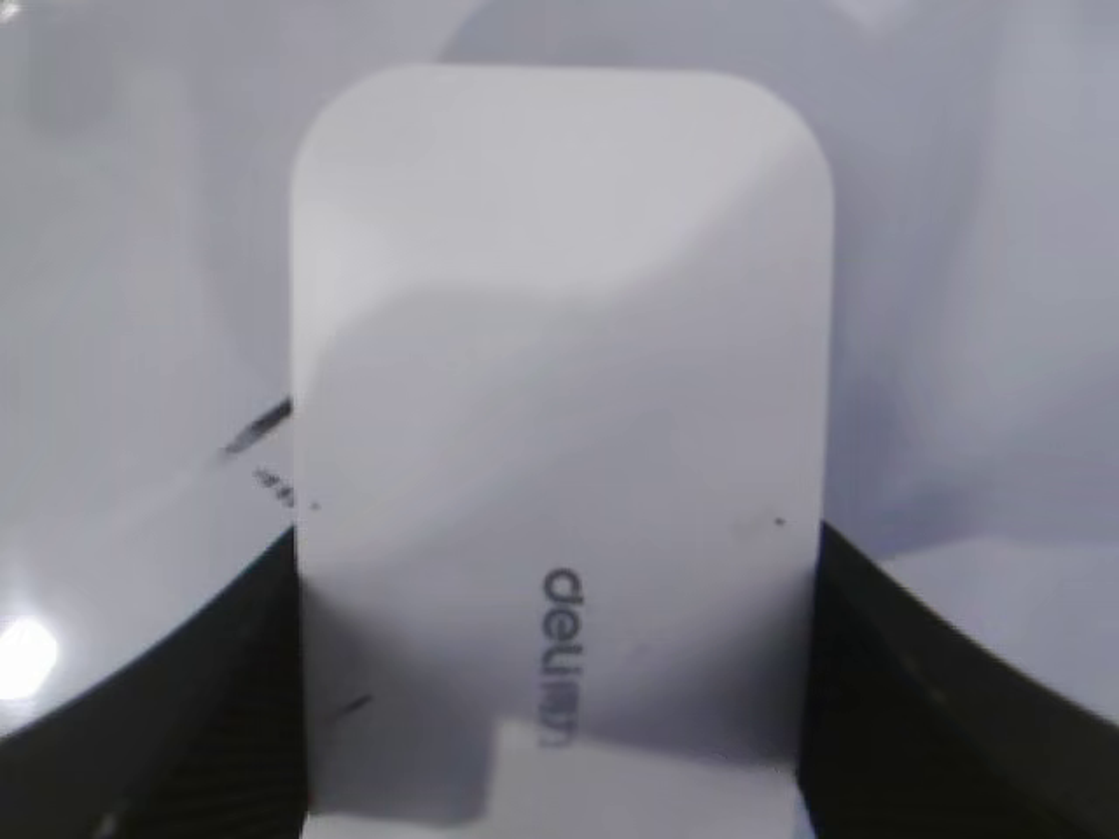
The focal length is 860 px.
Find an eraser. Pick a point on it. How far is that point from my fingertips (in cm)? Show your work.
Where the fingertips would meet: at (555, 567), depth ≈ 12.1 cm
Eraser: at (560, 315), depth ≈ 9.9 cm
Forward = object depth − fingertip depth = 9.9 − 12.1 = -2.2 cm
Right of the fingertips ≈ 0.1 cm
Down from the fingertips ≈ -3.4 cm
Distance = √(forward² + right² + down²) = √((-2.2)² + 0.1² + (-3.4)²) = 4.1 cm
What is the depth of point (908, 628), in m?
0.087
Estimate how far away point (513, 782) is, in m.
0.108
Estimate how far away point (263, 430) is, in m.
0.135
